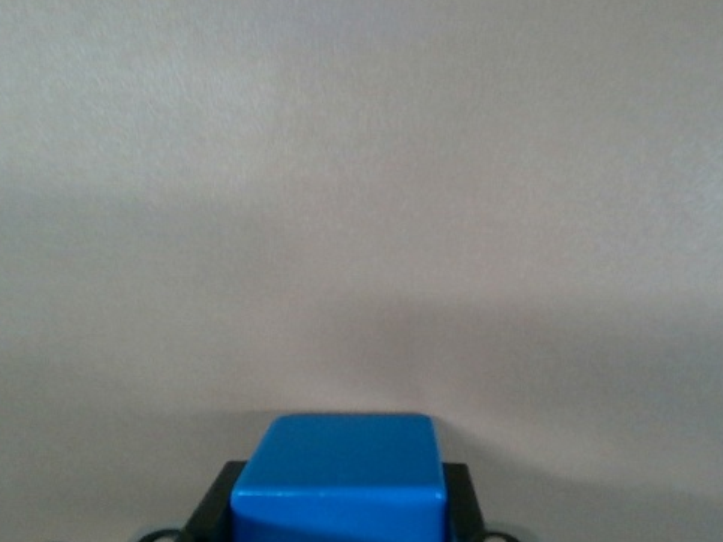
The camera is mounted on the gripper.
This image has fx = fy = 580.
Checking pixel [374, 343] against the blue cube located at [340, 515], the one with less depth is the blue cube located at [340, 515].
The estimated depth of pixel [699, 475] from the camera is 17.0 cm.
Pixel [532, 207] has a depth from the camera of 16.7 cm.
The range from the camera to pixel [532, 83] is 16.3 cm.
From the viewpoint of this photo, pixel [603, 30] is 16.0 cm away.
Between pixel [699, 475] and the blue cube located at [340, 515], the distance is 11.8 cm.
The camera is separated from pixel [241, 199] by 17.4 cm.
